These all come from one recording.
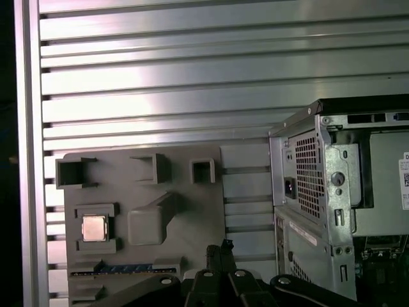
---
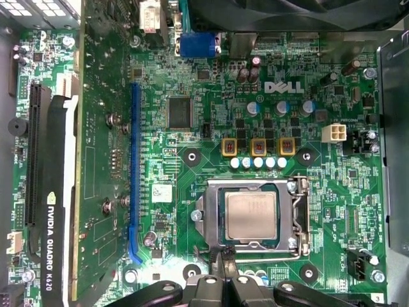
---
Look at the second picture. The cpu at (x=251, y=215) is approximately 32 mm in width.
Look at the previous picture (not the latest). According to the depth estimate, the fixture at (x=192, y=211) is 344 mm from the camera.
